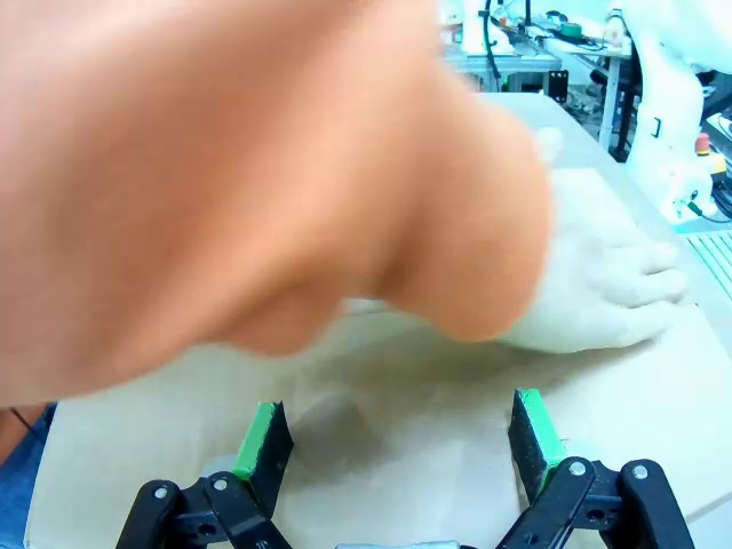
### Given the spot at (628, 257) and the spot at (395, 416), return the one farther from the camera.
spot at (628, 257)

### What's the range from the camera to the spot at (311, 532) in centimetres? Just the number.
12.1

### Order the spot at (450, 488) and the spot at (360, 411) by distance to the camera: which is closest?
spot at (450, 488)

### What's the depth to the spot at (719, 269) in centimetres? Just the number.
49.4

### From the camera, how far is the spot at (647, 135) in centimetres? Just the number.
53.0

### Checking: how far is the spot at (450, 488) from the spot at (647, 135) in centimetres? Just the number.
66.1

